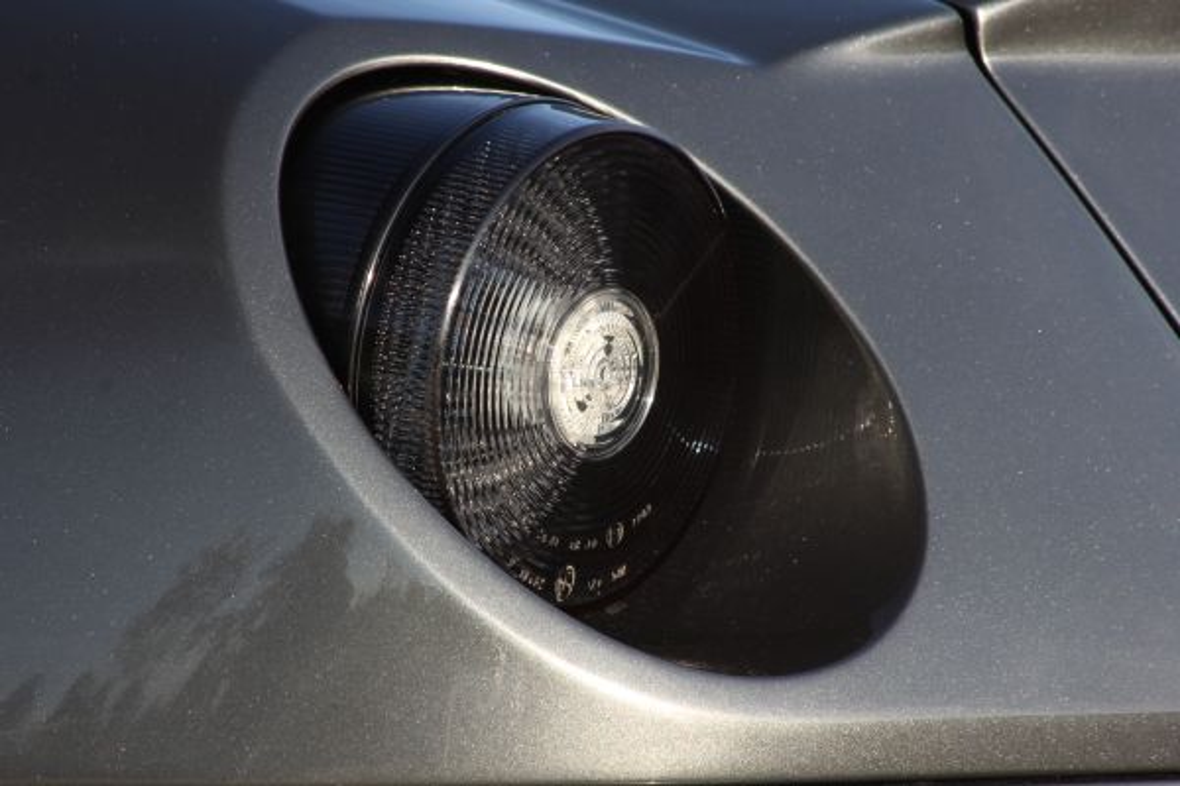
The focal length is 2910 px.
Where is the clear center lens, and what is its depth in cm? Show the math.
Pixel: (602, 372)
Edge pixels: (590, 456), (614, 289)
Span in pixels = sqrt((614 - 590)^2 + (456 - 289)^2) = 169 px
Real span: about 4.2 cm
Distance from the camera = focal length * real span / span in pixels = 2910 * 4.2 / 169 = 72.3 cm
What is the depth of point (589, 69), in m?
0.769
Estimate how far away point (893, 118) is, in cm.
81.8
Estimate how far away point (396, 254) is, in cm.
69.1
